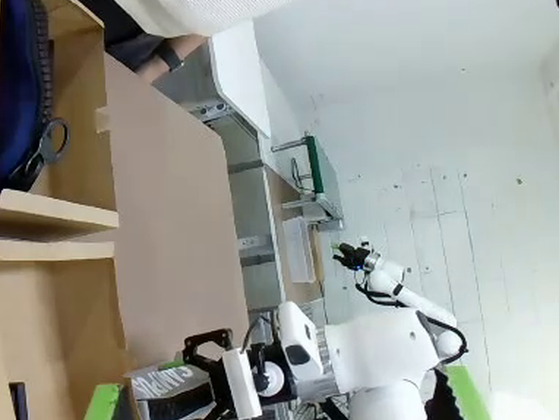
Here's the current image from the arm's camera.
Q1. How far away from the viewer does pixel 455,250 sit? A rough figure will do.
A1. Approximately 3.2 m

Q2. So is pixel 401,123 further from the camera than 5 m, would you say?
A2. Nope

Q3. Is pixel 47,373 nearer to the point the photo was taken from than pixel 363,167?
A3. Yep

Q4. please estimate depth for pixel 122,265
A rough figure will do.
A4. Approximately 0.7 m

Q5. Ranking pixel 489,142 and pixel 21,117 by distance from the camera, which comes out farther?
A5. Pixel 489,142

